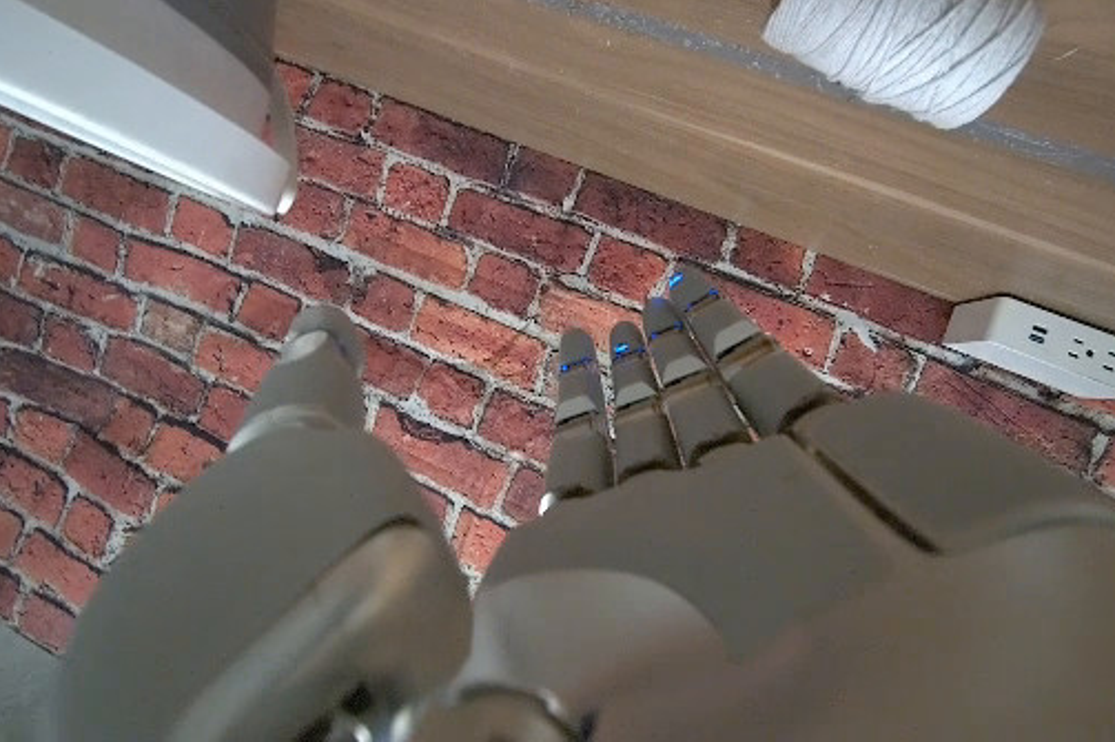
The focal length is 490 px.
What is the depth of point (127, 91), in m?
0.129
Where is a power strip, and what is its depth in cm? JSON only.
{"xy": [1016, 335], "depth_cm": 46.5}
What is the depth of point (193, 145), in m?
0.144
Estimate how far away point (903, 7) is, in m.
0.197
